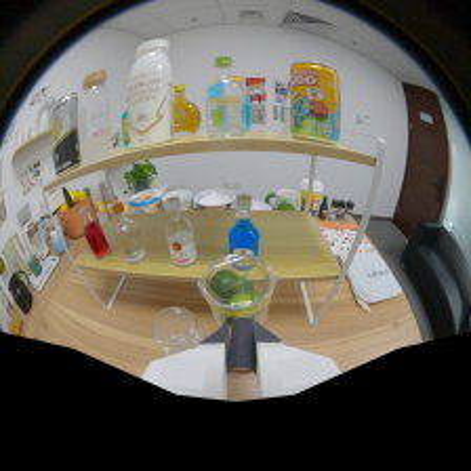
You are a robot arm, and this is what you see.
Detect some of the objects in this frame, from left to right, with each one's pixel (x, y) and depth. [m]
1. red liquid bottle: [93, 232]; 0.239 m
2. clear glass bottle: [127, 234]; 0.231 m
3. clear drinking glass: [175, 329]; 0.254 m
4. clear glass bottle: [179, 230]; 0.222 m
5. clear glass bottle: [186, 116]; 0.228 m
6. clear glass bottle: [226, 95]; 0.133 m
7. blue liquid bottle: [242, 236]; 0.221 m
8. two-tier wooden shelf: [293, 244]; 0.294 m
9. white notebook: [371, 278]; 0.385 m

